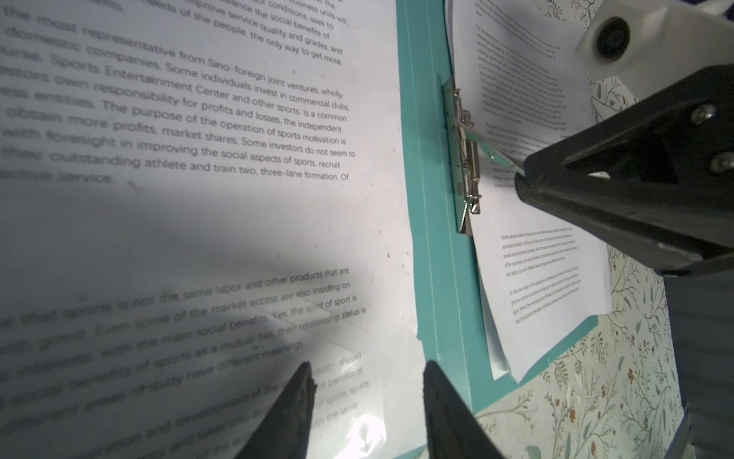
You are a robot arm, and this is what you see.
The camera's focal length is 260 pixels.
Q1. Which side should the gripper move toward to increase its distance from the teal folder @ [444, 260]?
A1. left

Q2. Would 4 cm of travel straight ahead put the fingertips short of the teal folder @ [444, 260]? Reply YES or NO.
A2. YES

